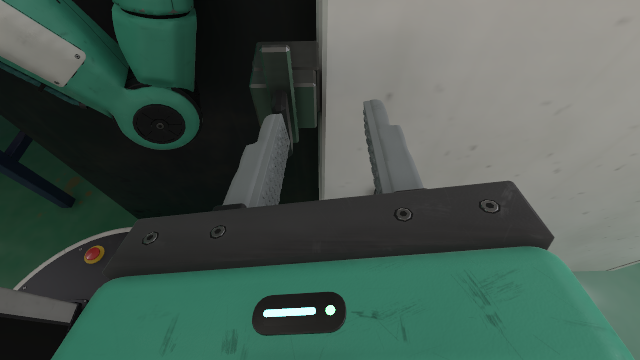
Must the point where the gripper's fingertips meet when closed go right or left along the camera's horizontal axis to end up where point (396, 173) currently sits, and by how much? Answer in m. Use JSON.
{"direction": "right", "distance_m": 0.025}

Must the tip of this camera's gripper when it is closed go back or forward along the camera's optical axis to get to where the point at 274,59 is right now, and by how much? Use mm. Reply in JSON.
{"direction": "forward", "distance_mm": 27}

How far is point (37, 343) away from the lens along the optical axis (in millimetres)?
555

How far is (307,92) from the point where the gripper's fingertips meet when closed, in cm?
7.2

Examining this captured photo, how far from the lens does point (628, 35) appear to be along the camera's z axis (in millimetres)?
189

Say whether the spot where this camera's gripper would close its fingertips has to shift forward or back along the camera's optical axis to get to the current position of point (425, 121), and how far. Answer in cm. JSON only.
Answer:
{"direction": "forward", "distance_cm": 9.2}

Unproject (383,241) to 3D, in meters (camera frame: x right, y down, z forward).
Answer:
(0.015, 0.015, 0.067)

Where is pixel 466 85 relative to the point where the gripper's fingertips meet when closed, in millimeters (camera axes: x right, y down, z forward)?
(112, -41, 59)

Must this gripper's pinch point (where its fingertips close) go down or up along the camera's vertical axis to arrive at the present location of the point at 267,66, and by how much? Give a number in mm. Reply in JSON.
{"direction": "up", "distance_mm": 45}

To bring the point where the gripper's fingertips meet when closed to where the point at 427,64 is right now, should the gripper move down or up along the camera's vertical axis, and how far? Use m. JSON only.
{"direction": "up", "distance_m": 0.051}

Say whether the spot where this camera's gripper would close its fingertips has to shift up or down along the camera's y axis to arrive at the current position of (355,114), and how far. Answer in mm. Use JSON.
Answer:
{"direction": "up", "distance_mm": 24}

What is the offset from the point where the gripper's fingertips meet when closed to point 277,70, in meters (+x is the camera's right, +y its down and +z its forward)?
(-0.032, -0.043, 0.034)

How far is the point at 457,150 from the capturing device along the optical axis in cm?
29.1

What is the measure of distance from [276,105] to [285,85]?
20mm

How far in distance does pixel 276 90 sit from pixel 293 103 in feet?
0.068

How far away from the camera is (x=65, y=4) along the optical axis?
0.280m

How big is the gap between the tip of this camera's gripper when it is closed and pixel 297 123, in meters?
0.090

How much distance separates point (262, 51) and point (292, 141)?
3.29 inches

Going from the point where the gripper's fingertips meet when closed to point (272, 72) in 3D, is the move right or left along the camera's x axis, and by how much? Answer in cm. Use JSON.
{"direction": "left", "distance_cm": 3.6}

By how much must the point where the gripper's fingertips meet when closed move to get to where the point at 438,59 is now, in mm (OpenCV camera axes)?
(82, -53, 39)
